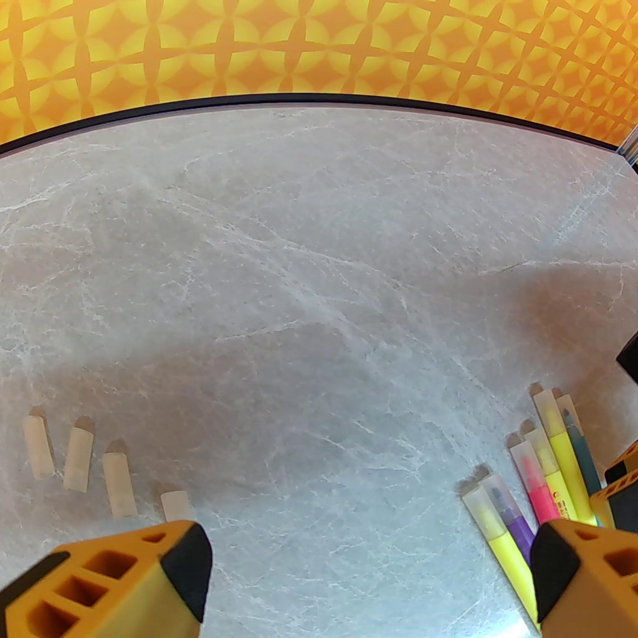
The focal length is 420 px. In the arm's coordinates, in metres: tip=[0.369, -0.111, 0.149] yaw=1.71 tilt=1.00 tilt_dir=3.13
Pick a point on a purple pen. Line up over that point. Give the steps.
Purple pen: pixel (494, 486)
Going straight down, the gripper lands at: (281, 538)
Offset right in the picture ≈ 0.132 m
Offset up in the picture ≈ 0.029 m
Picture right, in the arm's axes = (cos(yaw), sin(yaw)) = (cos(1.71), sin(1.71)) = (-0.139, 0.990)
Picture up, in the arm's axes = (-sin(yaw), cos(yaw)) = (-0.990, -0.139)
Move = offset right × picture right + offset up × picture up = 0.132 × (-0.139, 0.990) + 0.029 × (-0.990, -0.139) = (-0.047, 0.127) m
Goal = tip + move = (0.369, -0.111) + (-0.047, 0.127) = (0.322, 0.016) m
Length of the move = √((-0.047)² + 0.127²) = 0.135 m
Lined up already (within 0.02 m)? 0.135 ≥ 0.02, so no
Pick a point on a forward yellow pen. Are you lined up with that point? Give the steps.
Forward yellow pen: pixel (535, 437)
Going straight down, the gripper lands at: (281, 538)
Offset right in the picture ≈ 0.173 m
Offset up in the picture ≈ 0.063 m
Picture right, in the arm's axes = (cos(yaw), sin(yaw)) = (cos(1.71), sin(1.71)) = (-0.139, 0.990)
Picture up, in the arm's axes = (-sin(yaw), cos(yaw)) = (-0.990, -0.139)
Move = offset right × picture right + offset up × picture up = 0.173 × (-0.139, 0.990) + 0.063 × (-0.990, -0.139) = (-0.086, 0.163) m
Goal = tip + move = (0.369, -0.111) + (-0.086, 0.163) = (0.283, 0.052) m
Length of the move = √((-0.086)² + 0.163²) = 0.184 m
Lined up (within 0.02 m)? 0.184 ≥ 0.02, so no
